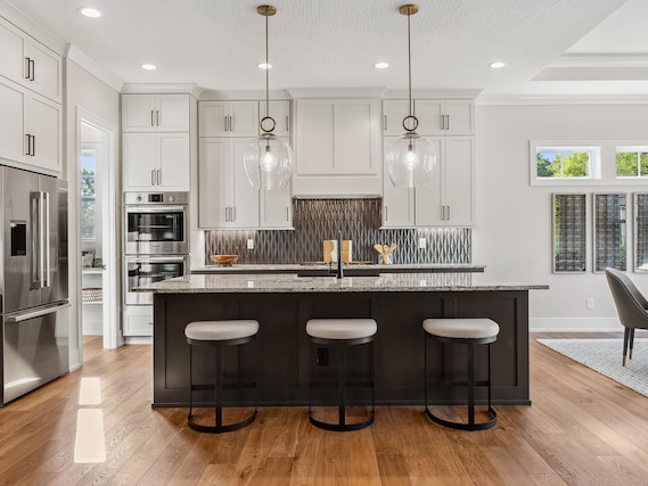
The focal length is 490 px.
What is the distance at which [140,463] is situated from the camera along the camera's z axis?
2.49m

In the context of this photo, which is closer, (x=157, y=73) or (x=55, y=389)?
(x=55, y=389)

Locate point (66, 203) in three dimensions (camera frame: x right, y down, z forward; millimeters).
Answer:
(-2194, -340, 4180)

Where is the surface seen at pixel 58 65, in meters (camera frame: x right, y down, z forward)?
(-2.29, -1.53, 4.22)

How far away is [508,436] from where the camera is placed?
2.76 metres

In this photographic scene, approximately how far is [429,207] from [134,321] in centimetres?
355

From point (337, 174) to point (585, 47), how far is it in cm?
288

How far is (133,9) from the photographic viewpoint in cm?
361

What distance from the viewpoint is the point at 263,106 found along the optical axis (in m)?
5.63

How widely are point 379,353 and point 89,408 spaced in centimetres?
203

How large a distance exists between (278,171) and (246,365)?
4.48ft

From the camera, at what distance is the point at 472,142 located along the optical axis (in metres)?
5.57

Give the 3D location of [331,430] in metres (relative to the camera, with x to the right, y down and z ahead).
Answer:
(0.05, 1.11, 2.87)

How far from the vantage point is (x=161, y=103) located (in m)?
5.44

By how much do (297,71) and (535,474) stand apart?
13.4ft

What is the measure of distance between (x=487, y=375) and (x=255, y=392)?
1578mm

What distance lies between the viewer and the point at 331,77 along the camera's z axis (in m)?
5.15

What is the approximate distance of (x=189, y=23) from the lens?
12.6 feet

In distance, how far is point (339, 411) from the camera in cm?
289

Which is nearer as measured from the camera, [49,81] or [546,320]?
[49,81]

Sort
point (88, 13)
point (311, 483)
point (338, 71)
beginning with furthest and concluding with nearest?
point (338, 71) → point (88, 13) → point (311, 483)

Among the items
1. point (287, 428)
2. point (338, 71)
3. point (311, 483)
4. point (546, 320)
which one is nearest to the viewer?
point (311, 483)

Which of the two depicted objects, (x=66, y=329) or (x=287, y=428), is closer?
(x=287, y=428)
